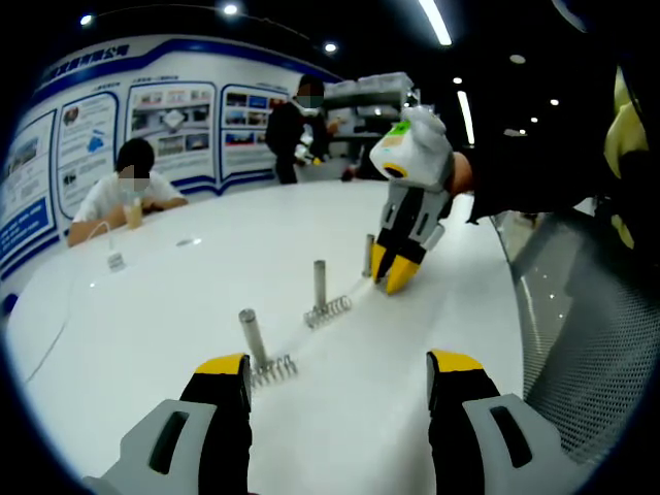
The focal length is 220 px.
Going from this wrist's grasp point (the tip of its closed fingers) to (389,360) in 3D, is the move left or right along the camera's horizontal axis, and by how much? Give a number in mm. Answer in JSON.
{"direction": "right", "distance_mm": 44}

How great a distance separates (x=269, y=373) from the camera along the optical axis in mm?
152

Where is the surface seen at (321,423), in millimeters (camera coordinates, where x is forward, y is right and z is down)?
(116, -9, 115)

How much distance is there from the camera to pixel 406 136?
0.17 m

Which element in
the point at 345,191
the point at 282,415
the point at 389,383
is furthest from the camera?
the point at 345,191

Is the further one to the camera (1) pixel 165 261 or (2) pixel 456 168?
(1) pixel 165 261

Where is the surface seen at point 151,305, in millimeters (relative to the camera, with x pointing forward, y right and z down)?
(207, -242, 69)

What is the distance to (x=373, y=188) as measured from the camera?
118.3cm

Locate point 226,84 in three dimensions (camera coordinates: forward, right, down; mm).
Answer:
(1601, -1158, -1814)

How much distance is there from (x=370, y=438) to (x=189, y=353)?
0.563 ft

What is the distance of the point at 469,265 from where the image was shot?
0.33 metres

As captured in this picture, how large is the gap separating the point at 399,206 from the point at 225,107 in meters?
2.45

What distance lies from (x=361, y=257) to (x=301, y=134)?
1375 millimetres

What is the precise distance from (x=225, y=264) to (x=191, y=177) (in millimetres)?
2059

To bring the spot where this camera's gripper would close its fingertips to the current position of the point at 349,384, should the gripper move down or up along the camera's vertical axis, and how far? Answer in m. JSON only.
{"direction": "down", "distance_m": 0.042}

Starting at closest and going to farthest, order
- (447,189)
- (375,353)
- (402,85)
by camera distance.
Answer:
(375,353) < (447,189) < (402,85)

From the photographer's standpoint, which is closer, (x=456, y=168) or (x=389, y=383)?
(x=389, y=383)

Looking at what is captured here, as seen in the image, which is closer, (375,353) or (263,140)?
(375,353)

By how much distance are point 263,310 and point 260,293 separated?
1.38 inches

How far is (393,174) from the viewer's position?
207mm

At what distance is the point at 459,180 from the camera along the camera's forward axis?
20.6cm

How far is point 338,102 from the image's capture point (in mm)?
2524

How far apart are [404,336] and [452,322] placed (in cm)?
6.3

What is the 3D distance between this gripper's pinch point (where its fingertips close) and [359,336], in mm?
86

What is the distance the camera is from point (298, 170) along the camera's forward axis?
4.804ft

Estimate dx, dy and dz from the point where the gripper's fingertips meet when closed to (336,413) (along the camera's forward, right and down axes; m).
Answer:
(0.008, -0.002, 0.053)

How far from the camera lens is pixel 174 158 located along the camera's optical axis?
153.1 cm
